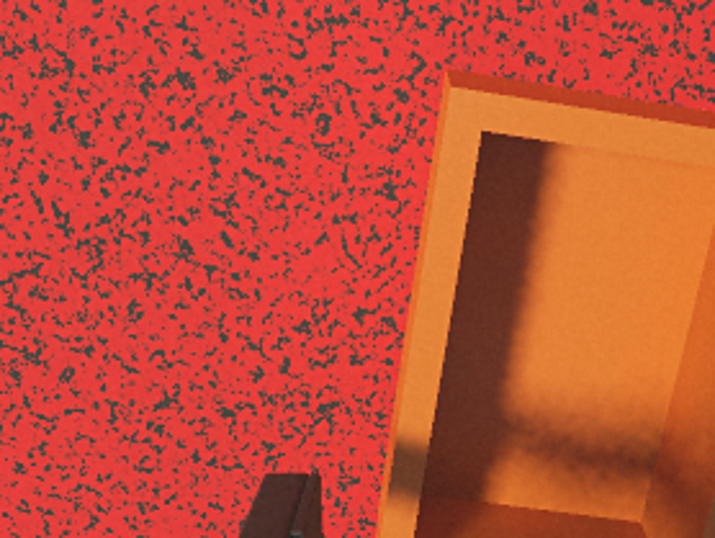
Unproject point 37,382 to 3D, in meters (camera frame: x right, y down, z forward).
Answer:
(-0.067, 0.024, 0.208)

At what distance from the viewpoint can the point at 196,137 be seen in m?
0.19

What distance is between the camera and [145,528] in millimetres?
216

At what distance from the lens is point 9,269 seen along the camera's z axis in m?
0.20

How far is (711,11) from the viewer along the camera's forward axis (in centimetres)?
17.8

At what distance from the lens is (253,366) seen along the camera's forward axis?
0.20 m

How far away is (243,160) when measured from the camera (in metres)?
0.19

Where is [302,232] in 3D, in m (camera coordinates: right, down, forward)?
(-0.011, -0.007, 0.195)

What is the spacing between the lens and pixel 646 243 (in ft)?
0.62

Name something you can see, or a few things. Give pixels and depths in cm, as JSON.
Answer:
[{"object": "tray", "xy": [590, 356], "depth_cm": 19.5}]

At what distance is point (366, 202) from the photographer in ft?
0.63
